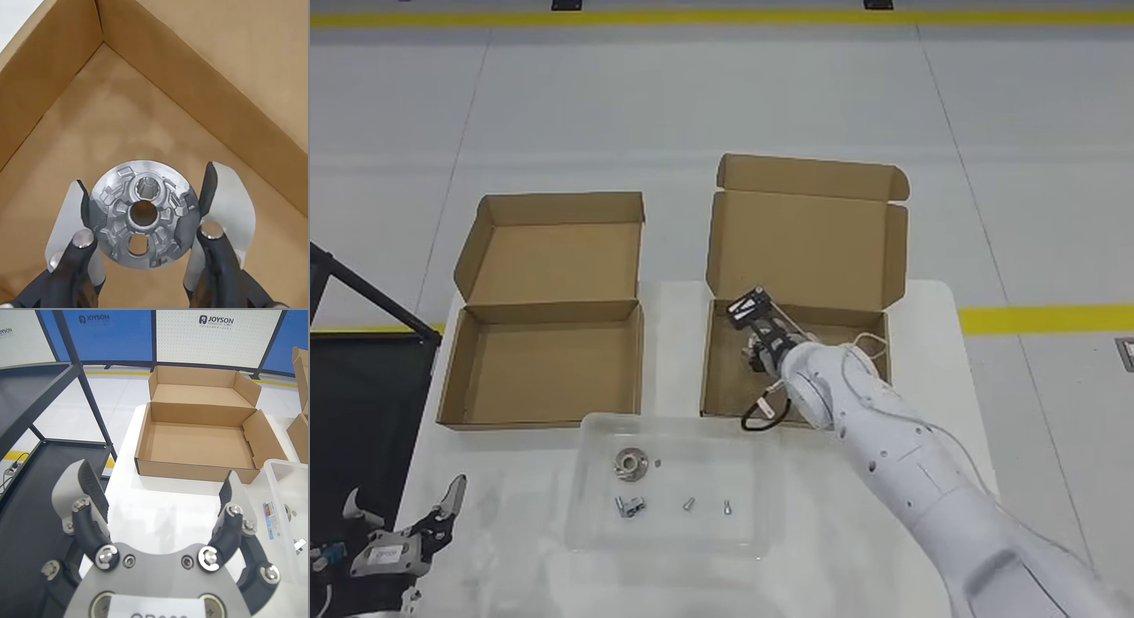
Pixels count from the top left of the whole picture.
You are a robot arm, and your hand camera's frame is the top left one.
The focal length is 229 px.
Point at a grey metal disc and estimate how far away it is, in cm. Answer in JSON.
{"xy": [145, 220], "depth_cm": 11.2}
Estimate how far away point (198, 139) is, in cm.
18.4
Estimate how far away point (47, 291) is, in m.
0.070
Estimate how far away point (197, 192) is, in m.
0.188
